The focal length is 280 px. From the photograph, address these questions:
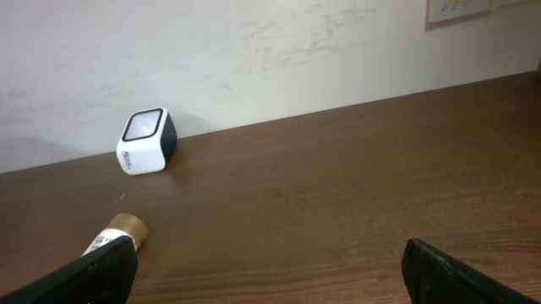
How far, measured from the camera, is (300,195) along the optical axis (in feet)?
1.258

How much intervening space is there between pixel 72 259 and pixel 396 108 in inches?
23.86

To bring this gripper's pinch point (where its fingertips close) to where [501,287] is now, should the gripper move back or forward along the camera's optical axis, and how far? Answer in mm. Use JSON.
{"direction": "back", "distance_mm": 33}

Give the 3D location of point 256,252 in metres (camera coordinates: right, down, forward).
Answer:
(-0.013, 0.115, 0.313)

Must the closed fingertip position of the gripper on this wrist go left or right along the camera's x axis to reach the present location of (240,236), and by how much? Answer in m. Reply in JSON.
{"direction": "left", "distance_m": 0.034}

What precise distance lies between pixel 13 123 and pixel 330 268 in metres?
0.768

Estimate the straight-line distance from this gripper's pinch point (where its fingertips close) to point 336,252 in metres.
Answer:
0.222

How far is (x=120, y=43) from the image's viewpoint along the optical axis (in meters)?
0.547

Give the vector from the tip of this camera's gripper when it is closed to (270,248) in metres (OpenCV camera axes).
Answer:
(0.003, 0.077, 0.219)

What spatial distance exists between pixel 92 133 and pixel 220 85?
0.333 m

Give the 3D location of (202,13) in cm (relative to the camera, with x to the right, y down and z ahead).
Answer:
(-12.5, -26.2, 52.0)

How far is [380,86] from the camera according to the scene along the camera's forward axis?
593 mm

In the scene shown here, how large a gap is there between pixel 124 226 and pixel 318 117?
16.50 inches

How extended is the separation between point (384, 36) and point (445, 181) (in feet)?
1.071

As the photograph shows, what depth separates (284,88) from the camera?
0.594 meters

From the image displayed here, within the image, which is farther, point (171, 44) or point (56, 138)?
point (56, 138)

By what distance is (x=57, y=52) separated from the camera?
55.5 centimetres

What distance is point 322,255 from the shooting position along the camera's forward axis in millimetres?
292

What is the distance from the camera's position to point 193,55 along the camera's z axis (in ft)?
1.834

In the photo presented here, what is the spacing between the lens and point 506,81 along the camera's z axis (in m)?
0.567

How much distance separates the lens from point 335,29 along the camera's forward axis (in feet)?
1.754

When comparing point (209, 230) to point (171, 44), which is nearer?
point (209, 230)

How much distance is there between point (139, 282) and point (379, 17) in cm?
58.3

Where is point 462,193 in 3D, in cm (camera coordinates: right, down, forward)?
(23.4, 5.1, 32.6)

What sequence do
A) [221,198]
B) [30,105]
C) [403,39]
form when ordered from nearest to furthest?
1. [221,198]
2. [403,39]
3. [30,105]

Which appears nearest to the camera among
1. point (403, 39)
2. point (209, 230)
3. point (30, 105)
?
point (209, 230)
